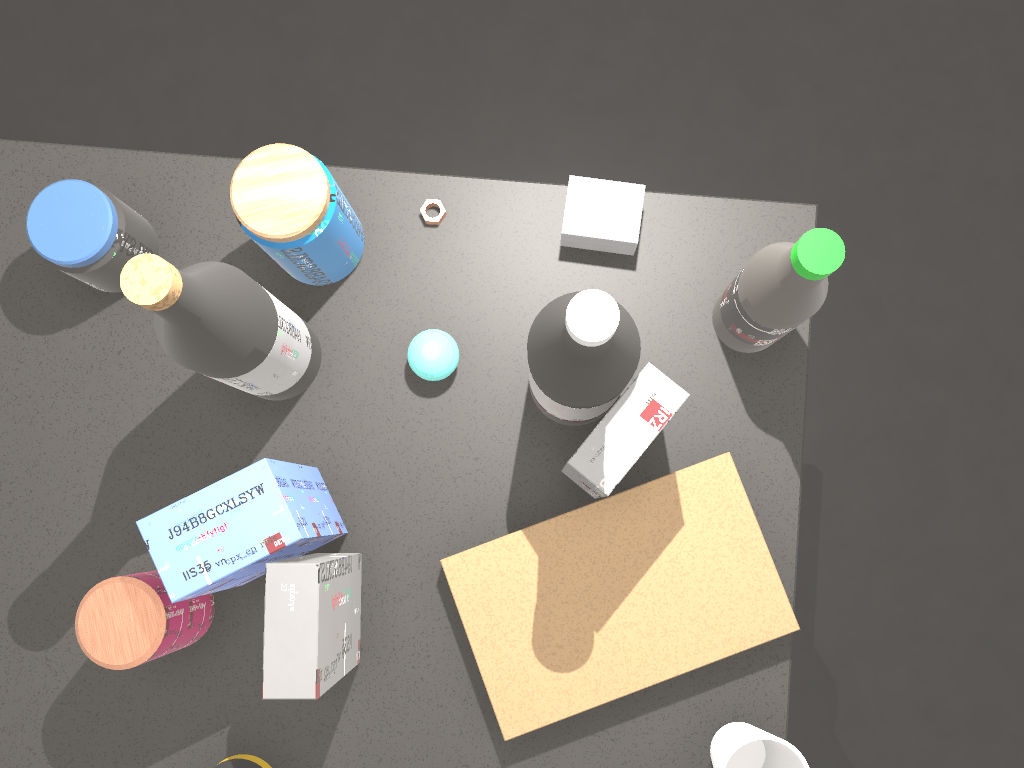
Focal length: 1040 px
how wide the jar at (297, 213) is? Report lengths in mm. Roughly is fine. 73 mm
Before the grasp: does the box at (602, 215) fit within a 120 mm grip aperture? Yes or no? yes
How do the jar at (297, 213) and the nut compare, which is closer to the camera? the jar
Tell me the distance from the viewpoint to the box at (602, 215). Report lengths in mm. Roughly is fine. 855 mm
